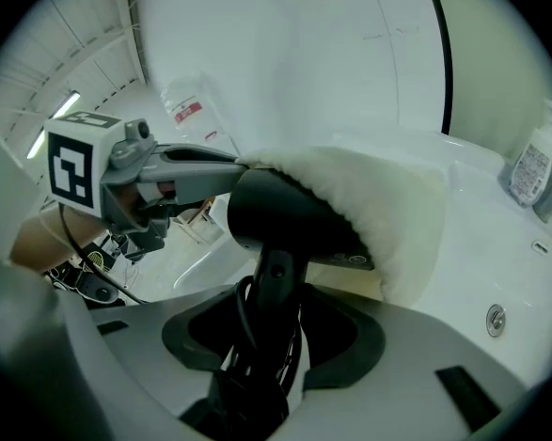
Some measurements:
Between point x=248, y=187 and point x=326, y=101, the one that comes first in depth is point x=248, y=187.
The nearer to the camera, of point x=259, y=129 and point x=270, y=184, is point x=270, y=184.
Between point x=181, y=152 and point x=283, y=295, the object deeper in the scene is point x=181, y=152.
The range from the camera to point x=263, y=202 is four inches.
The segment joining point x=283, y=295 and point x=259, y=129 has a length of twenty-eight inches.
